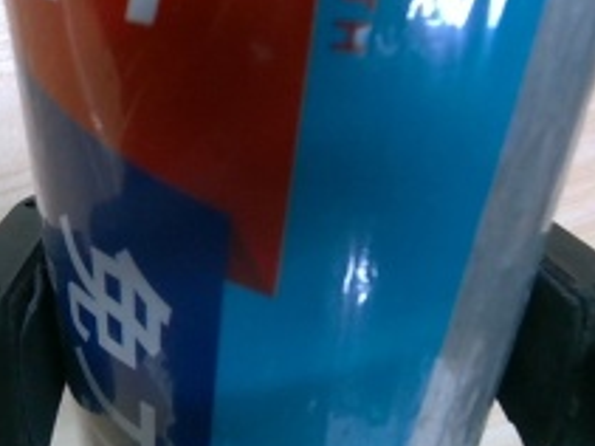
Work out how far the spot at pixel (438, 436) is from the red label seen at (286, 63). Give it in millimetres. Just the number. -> 46
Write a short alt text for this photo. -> Close-up of a shiny cylindrical object with red, blue and silver areas between two black gripper fingers.
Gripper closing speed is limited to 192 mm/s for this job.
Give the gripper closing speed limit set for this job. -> 192 mm/s
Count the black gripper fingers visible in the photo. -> There are two black gripper fingers.
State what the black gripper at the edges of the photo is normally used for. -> Grasping and holding objects
